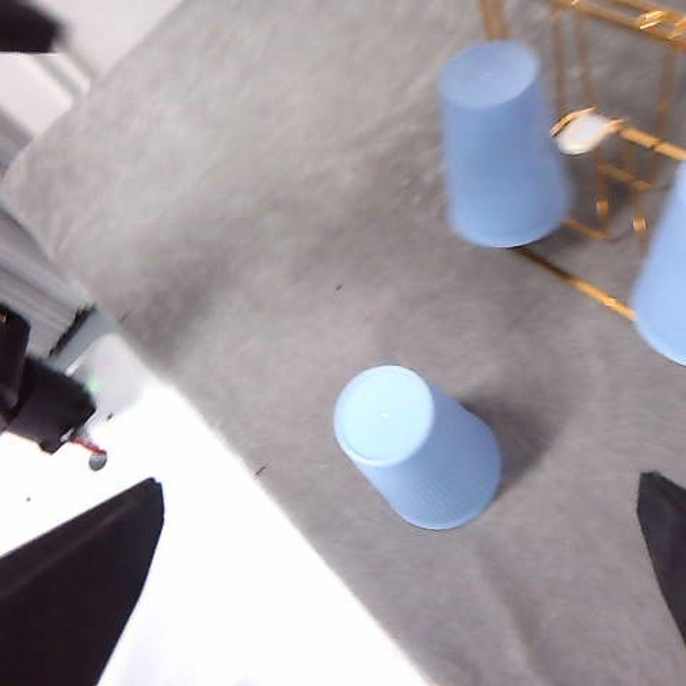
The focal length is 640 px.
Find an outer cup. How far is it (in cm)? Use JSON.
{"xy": [422, 449], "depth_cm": 32.4}
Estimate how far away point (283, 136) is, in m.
0.628
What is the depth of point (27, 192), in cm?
73.0
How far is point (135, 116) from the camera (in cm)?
72.5
